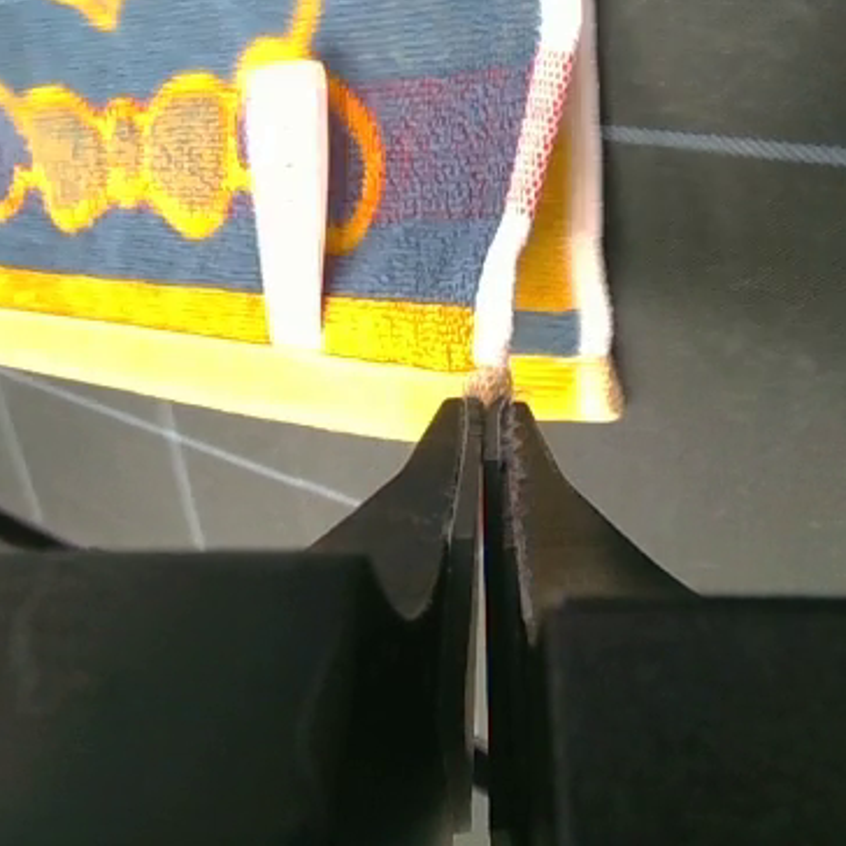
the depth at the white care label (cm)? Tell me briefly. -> About 18.5 centimetres from the camera.
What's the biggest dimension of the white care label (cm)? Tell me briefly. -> Maybe 5.9 centimetres.
